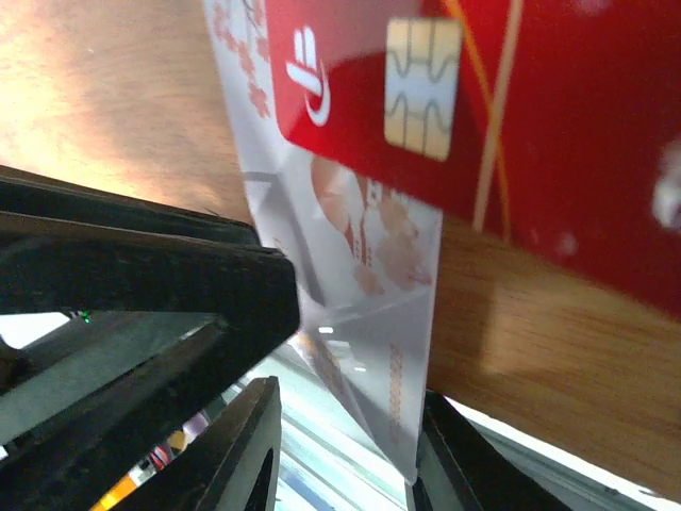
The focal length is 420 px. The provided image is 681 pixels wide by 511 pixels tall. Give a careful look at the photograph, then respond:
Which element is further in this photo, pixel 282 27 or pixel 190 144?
pixel 190 144

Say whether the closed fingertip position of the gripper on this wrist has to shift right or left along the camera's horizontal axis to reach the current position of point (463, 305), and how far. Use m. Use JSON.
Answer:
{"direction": "right", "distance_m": 0.019}

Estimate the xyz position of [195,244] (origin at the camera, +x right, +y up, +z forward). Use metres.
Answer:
(-0.022, 0.001, 0.065)

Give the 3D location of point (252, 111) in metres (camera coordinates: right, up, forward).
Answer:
(-0.015, 0.026, 0.076)

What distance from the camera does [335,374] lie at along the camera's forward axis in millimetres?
95

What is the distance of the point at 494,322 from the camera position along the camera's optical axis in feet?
0.208

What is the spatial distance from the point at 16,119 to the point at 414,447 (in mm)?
240

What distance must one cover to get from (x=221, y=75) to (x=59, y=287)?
4.7 centimetres

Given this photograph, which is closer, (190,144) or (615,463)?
(615,463)

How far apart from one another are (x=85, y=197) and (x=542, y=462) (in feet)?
0.335

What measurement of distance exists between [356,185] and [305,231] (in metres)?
0.019

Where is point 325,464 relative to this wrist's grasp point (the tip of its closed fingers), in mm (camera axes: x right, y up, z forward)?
(-5, -40, 50)

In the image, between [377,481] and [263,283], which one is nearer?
[263,283]

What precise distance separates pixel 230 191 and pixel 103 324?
4.2 cm

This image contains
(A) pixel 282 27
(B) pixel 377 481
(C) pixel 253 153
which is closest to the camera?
(A) pixel 282 27

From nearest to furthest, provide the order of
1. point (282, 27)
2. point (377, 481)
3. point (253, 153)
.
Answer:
point (282, 27)
point (253, 153)
point (377, 481)

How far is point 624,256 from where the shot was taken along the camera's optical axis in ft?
0.150

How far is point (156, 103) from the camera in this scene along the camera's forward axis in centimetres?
10.0

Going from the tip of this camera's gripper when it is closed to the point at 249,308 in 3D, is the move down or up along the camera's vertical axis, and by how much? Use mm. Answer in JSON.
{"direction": "up", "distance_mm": 24}

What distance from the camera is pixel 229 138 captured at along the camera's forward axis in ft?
0.283

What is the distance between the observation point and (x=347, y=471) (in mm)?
134

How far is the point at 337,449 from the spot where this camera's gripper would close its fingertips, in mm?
45

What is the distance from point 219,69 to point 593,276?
6.9 cm

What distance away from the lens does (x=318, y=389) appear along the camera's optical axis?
4.80 inches

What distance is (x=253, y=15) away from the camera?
6.4cm

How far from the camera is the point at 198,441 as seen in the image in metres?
0.065

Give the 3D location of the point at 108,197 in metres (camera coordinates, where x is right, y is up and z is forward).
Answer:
(-0.047, 0.011, 0.085)
